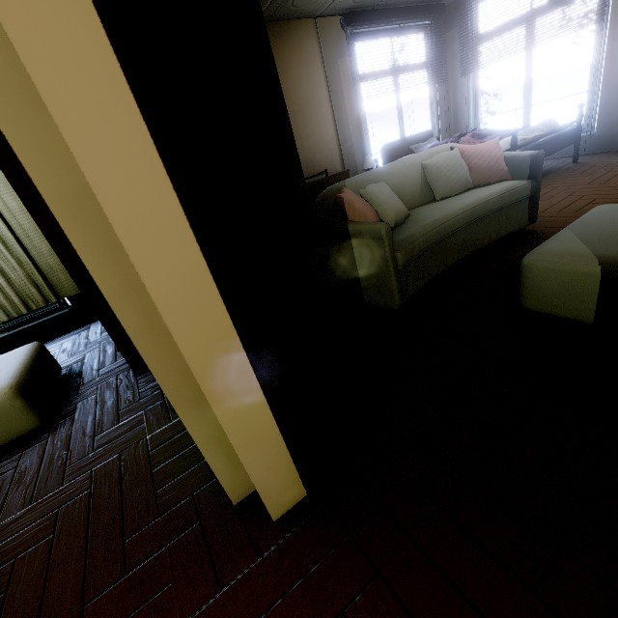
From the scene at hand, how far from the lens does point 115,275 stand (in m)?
0.84

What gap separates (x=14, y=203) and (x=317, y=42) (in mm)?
4441

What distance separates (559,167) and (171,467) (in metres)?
6.09

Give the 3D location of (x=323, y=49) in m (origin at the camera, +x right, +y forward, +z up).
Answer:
(0.21, 4.61, 3.87)

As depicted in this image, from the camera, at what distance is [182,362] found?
0.99m

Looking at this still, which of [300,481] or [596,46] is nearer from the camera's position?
[300,481]

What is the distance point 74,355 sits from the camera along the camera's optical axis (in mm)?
3129

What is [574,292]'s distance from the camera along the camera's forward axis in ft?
5.02

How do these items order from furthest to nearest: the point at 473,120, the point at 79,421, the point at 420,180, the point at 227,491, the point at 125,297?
the point at 473,120 > the point at 420,180 > the point at 79,421 > the point at 227,491 > the point at 125,297

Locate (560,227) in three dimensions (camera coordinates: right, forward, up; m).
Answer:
(2.24, 2.75, 0.73)

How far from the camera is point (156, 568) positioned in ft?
3.67

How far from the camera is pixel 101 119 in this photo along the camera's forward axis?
606 millimetres

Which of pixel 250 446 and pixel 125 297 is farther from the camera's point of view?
pixel 250 446

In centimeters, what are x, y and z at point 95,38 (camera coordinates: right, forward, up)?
(-40, 57, 50)

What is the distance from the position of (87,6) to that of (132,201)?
33cm

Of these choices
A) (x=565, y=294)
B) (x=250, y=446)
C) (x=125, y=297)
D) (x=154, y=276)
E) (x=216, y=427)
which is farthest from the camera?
(x=565, y=294)

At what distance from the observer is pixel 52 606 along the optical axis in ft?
3.59

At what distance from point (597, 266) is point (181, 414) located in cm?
188

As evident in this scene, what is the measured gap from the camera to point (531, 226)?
2938mm

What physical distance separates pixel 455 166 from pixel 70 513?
138 inches

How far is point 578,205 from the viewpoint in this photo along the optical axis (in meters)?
3.09

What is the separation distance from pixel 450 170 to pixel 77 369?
12.5 ft

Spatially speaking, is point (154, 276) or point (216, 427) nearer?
point (154, 276)
